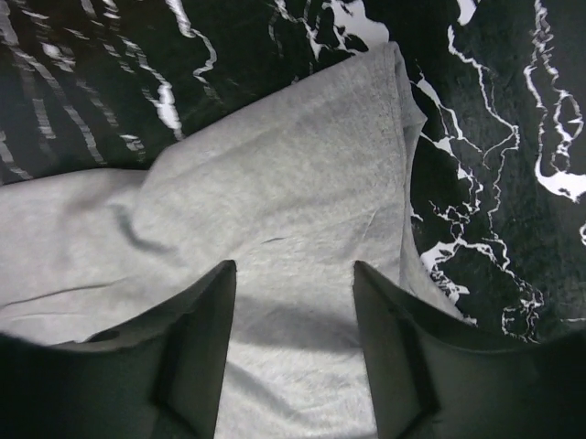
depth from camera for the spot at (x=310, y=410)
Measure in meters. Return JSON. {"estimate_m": 0.316}
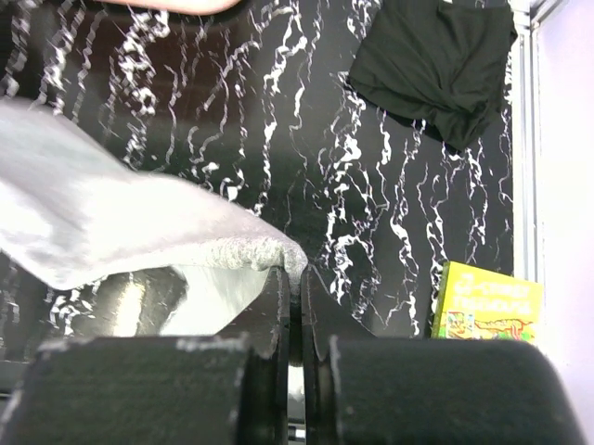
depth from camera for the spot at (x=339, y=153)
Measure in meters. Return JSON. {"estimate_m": 0.541}
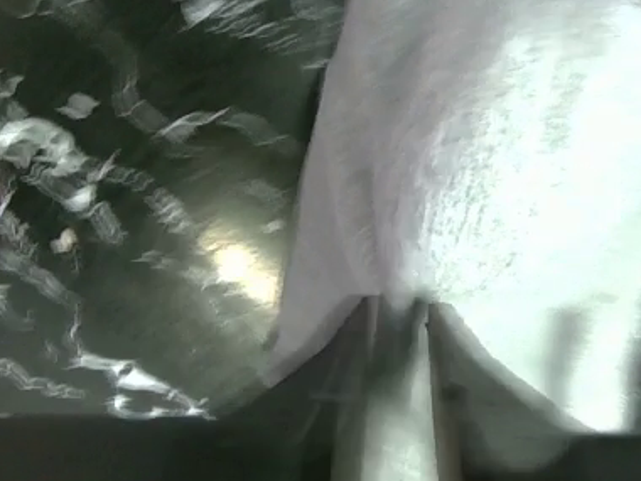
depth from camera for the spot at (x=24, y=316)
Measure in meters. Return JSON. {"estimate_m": 0.310}
